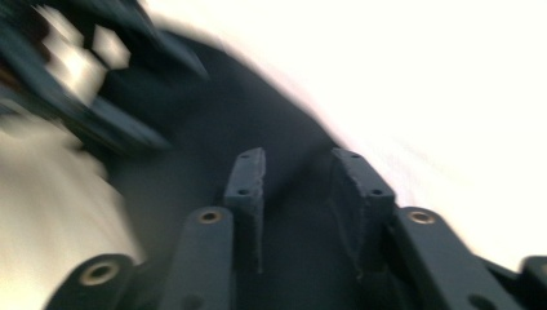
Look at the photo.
### From the camera, how far is point x=498, y=14 in m?
0.295 metres.

### Distance of point x=447, y=51 relative to point x=537, y=203 in m?
0.160 metres.

### Which one is less deep in the scene, point x=537, y=203 or point x=447, y=51?
Point x=537, y=203.

### How far is point x=105, y=14 away from point x=275, y=206 in m?
0.153 metres.

### Tell me how far into the scene point x=413, y=79 sits, measured from the camera. Report lengths in m.
0.254 metres.

